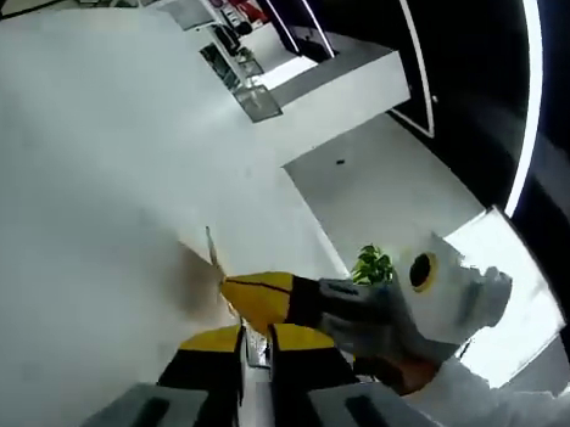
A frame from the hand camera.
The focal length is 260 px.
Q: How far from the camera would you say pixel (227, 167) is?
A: roughly 0.428 m
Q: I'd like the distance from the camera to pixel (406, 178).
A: roughly 3.109 m
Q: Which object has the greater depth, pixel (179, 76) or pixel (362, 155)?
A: pixel (362, 155)
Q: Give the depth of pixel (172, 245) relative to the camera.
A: roughly 0.195 m
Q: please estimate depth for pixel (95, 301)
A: roughly 0.104 m
